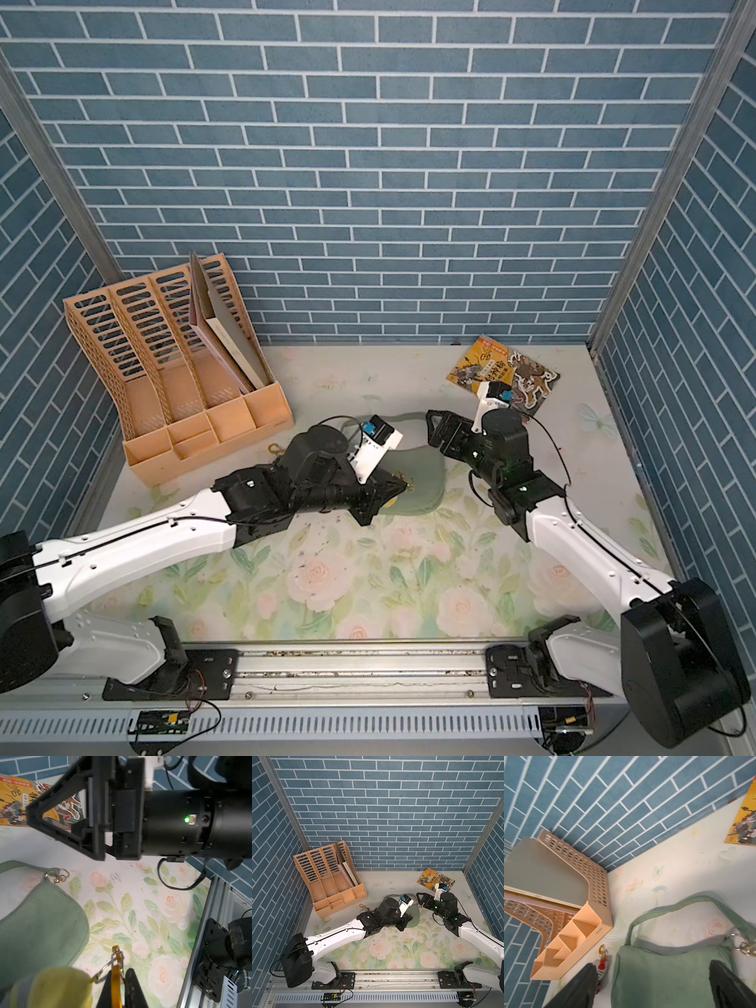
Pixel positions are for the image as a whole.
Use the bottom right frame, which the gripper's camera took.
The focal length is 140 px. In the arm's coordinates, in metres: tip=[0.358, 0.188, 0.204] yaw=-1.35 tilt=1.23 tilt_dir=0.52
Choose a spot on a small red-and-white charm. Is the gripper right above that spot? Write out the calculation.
Small red-and-white charm: pixel (602, 966)
Spot straight below the gripper: (731, 988)
Offset right in the image ~ -0.302 m
Offset up in the image ~ 0.056 m
Image right, in the arm's axes = (cos(yaw), sin(yaw)) = (cos(-1.35), sin(-1.35)) = (0.219, -0.976)
Image up, in the arm's axes = (-sin(yaw), cos(yaw)) = (0.976, 0.219)
Move = offset right * image right + offset up * image up = -0.302 * (0.219, -0.976) + 0.056 * (0.976, 0.219) = (-0.011, 0.307) m
Goal = tip + move = (0.358, 0.188) + (-0.011, 0.307) = (0.347, 0.495) m
Length of the move = sqrt((-0.011)**2 + 0.307**2) = 0.307 m
Lined up (within 0.02 m)? 0.307 >= 0.02, so no
